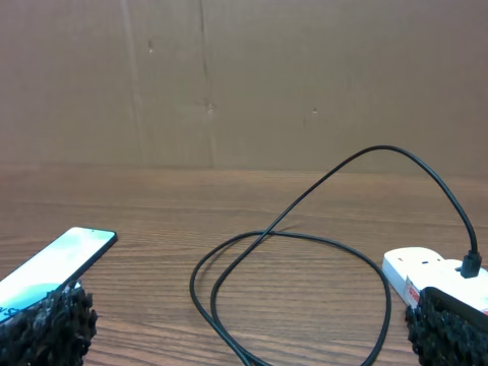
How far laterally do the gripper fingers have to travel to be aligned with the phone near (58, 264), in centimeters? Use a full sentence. For the fingers to line up with the phone near (58, 264), the hand should shift 23.6 cm to the left.
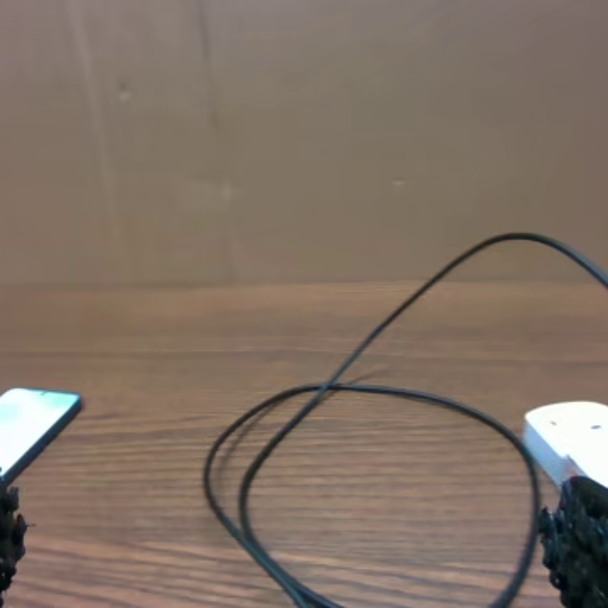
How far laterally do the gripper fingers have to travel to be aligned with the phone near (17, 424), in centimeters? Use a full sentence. For the fingers to line up with the phone near (17, 424), the hand should shift 21.3 cm to the left.
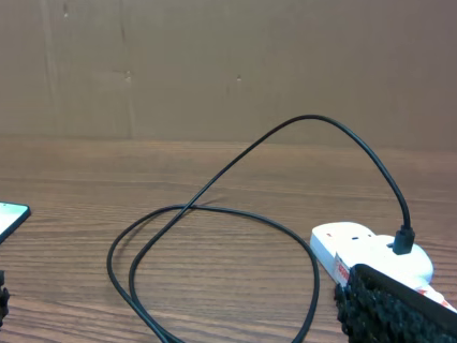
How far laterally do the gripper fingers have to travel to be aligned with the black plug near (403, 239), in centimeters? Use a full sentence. For the fingers to line up with the black plug near (403, 239), the hand should shift 17.8 cm to the right.
